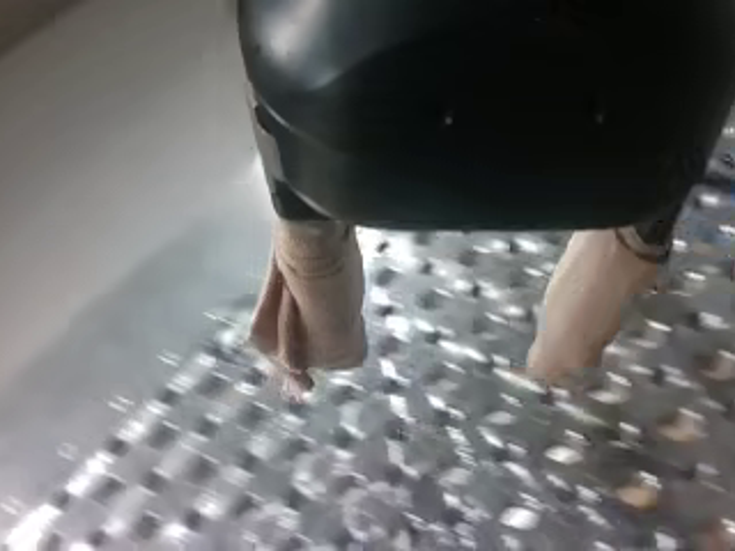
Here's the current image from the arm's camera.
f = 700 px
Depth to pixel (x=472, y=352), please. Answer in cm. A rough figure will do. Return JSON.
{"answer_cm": 20}

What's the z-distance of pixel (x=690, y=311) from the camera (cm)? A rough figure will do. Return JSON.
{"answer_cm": 19}

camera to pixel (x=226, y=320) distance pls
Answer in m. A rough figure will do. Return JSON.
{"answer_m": 0.23}

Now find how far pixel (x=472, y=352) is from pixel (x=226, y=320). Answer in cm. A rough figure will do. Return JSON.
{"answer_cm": 8}

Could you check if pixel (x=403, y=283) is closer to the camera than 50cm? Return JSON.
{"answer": true}

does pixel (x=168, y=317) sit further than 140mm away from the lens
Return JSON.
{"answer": true}

